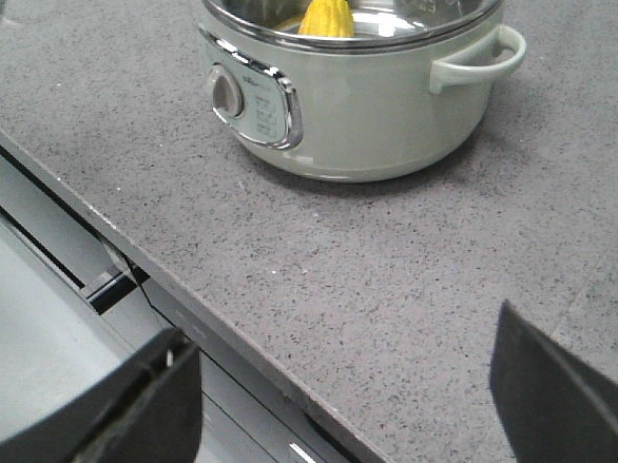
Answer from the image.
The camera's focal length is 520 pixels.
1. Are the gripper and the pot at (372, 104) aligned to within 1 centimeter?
no
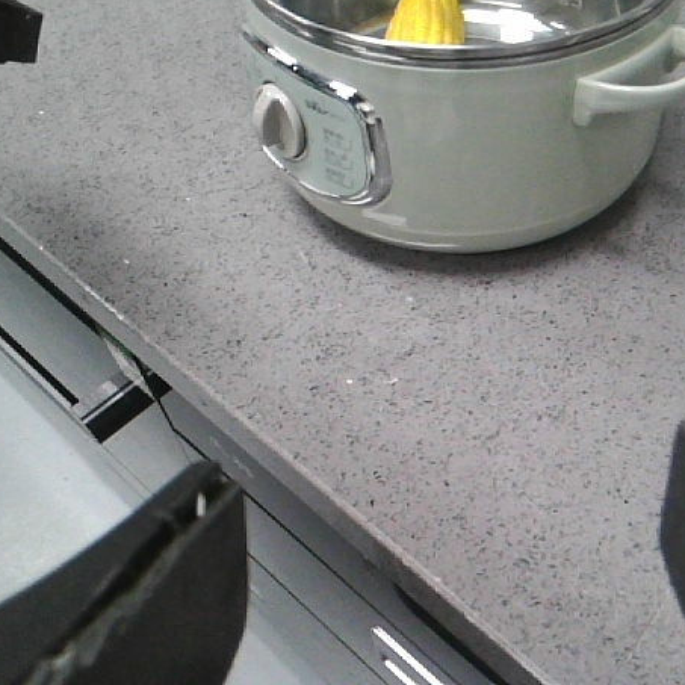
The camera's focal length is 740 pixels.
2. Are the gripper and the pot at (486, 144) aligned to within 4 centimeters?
yes
